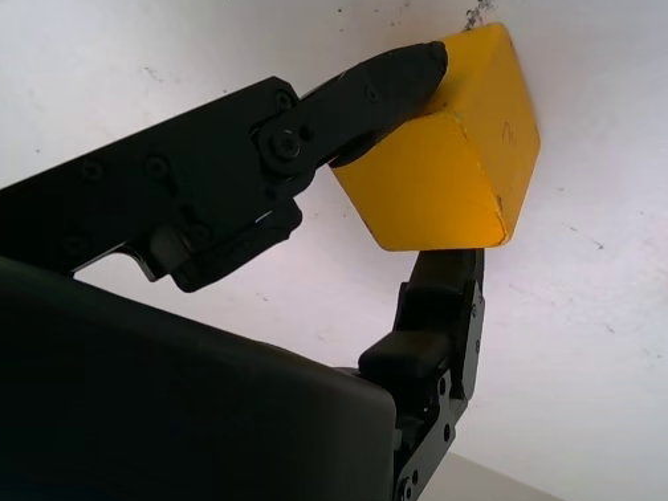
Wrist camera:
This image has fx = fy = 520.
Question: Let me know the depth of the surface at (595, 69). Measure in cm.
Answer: Roughly 15.8 centimetres from the viewpoint.

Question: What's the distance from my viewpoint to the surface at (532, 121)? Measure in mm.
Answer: 176 millimetres.

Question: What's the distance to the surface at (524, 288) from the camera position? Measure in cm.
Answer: Roughly 27.7 centimetres from the viewpoint.

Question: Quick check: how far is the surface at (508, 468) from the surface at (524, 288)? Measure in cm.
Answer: That's roughly 44.7 centimetres.

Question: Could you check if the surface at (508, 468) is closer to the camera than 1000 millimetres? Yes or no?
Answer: Yes.

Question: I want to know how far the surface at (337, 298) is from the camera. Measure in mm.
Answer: I'd say 373 millimetres.

